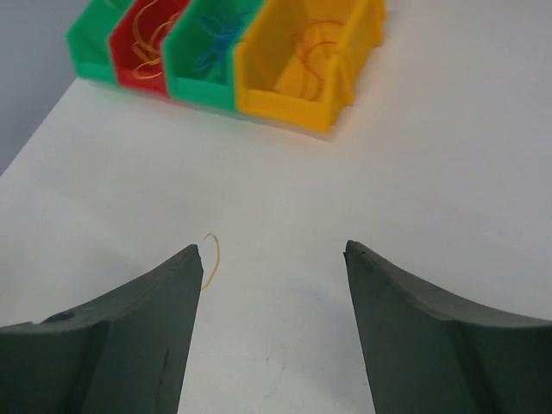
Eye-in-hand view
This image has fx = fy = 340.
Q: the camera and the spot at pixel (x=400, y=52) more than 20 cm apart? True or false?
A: true
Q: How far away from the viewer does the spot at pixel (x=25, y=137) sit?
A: 65.5 cm, roughly.
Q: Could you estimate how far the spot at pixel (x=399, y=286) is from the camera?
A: Estimated at 9.4 cm.
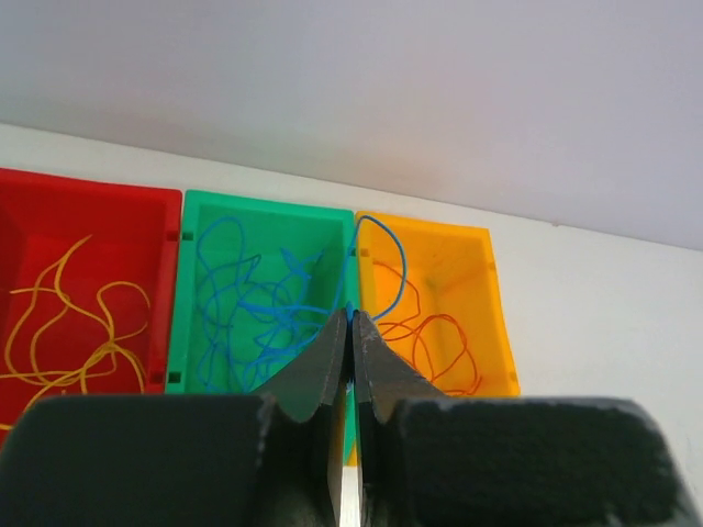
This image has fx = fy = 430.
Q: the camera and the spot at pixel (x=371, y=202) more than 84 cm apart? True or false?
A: false
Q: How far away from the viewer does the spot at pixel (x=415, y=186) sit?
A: 42.9 cm, roughly.
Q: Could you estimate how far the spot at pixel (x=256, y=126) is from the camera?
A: Estimated at 34.3 cm.
